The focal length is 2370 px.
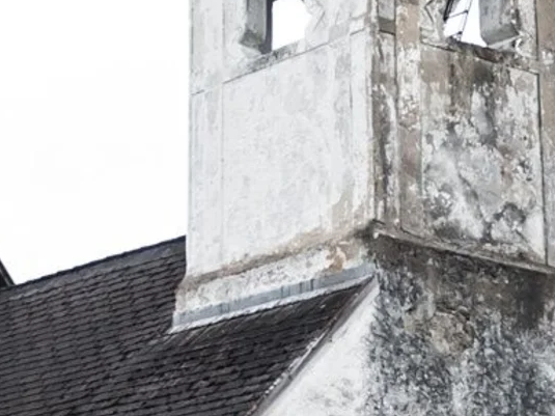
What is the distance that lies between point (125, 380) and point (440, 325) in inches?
100

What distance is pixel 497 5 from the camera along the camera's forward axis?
1926 centimetres

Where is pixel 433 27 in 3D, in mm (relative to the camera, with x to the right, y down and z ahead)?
(1222, -1417, 18623)

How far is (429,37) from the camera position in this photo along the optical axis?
60.8 ft

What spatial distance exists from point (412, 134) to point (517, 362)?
1.93m

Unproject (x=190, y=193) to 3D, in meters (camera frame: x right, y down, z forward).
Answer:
(-0.71, -0.12, 19.40)

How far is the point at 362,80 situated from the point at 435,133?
0.73 meters

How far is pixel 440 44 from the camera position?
731 inches

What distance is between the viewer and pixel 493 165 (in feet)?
61.0

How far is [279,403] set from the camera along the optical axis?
16564 mm

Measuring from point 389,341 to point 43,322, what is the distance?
4.71 m

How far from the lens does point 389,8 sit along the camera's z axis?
18.3 meters

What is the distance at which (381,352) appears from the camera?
17.3 m

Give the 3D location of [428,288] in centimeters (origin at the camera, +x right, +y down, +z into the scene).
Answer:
(114, 61, 1780)

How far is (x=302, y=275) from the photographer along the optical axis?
18084mm

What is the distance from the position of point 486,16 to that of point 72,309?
4609mm

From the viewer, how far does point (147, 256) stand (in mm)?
21259

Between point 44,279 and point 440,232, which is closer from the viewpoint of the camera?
point 440,232

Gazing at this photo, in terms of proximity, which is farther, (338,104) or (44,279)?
(44,279)

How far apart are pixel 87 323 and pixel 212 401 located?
3.60 m
